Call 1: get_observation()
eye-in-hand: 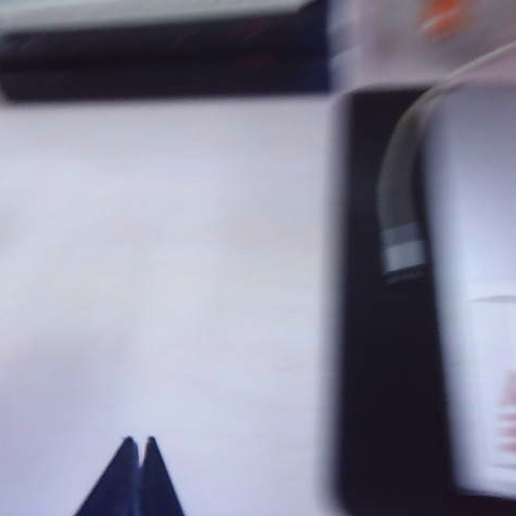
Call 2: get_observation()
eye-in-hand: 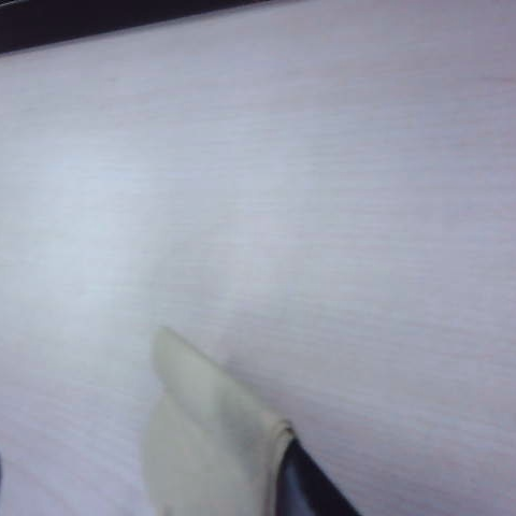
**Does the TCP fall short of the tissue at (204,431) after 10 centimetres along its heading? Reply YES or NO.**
NO

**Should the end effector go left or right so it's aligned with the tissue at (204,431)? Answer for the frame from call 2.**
right

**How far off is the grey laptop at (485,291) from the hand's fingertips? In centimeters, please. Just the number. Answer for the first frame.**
21.3

